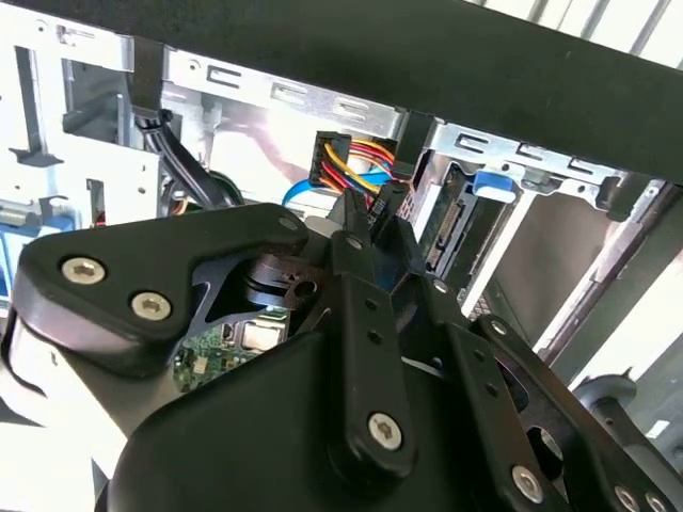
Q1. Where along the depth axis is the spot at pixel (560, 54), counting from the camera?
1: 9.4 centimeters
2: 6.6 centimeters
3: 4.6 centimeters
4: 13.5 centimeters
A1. 4: 13.5 centimeters

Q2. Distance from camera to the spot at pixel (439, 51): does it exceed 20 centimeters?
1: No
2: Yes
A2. 1: No

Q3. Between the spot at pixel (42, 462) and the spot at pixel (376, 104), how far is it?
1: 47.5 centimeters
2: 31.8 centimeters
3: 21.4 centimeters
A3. 2: 31.8 centimeters

